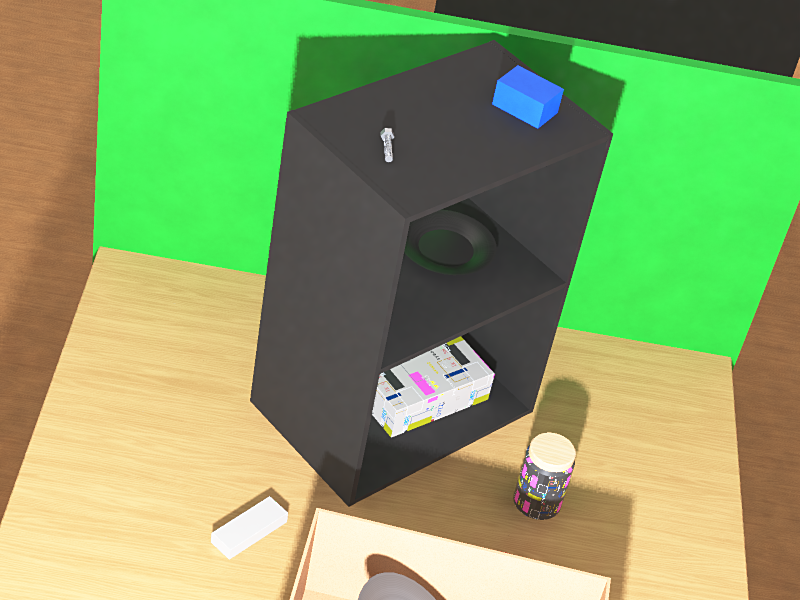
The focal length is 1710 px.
**Question:** How wide is the block at x=249, y=527 where the fingers would close on it? Measure in centimeters.
**Answer:** The real width of the block at x=249, y=527 is roughly 5 centimeters.

**Question:** How wide is the jar where the fingers would close on it? Measure in centimeters.
**Answer:** The real width of the jar is roughly 7 centimeters.

**Question:** what's the real distance the jar at x=544, y=476 to the block at x=249, y=527
Measure in centimeters.
**Answer:** The jar at x=544, y=476 and the block at x=249, y=527 sit about 43 centimeters from each other.

**Question:** Compute the real length of the jar. Measure in centimeters.
**Answer:** Judging from the image, the jar is about 13 centimeters long.

**Question:** In this picture, how far from the camera is the block at x=249, y=527? Measure in centimeters.
**Answer:** The camera is separated from the block at x=249, y=527 by 241 centimeters.

